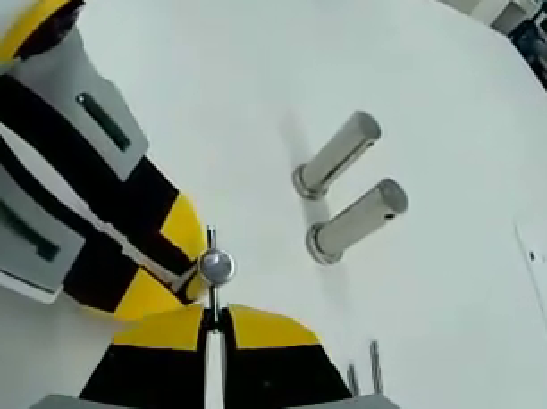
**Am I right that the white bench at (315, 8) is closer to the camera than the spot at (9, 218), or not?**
no

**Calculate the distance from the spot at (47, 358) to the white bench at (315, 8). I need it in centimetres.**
39.7 centimetres

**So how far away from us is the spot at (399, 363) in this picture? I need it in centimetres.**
21.6 centimetres

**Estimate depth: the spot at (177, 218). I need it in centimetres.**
14.6 centimetres

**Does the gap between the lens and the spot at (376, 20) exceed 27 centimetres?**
yes

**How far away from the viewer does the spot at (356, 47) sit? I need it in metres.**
0.367 metres

